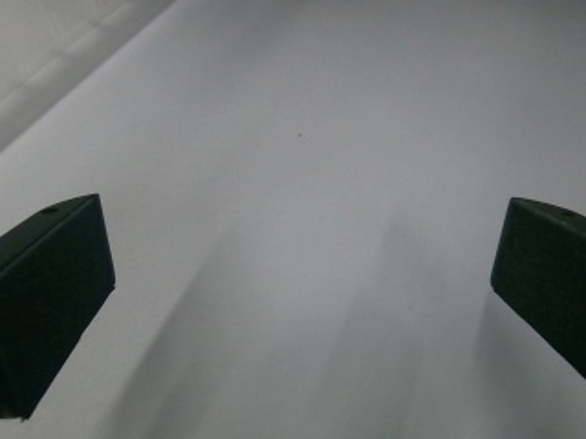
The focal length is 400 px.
Guess how far point (127, 138) is from the lens.
Answer: around 15.7 centimeters
How far apart are point (530, 28) and point (103, 42) in real space, point to point?
Answer: around 20.4 centimeters
What depth does the camera see point (572, 59) at?
Answer: around 18.1 centimeters
Tell me whether point (2, 127) is closer to the camera than point (326, 24).
Answer: yep
Depth reading at point (103, 42)?
Answer: around 18.7 centimeters
Is it point (530, 28) or point (75, 171) that's farther from the camera?
Answer: point (530, 28)
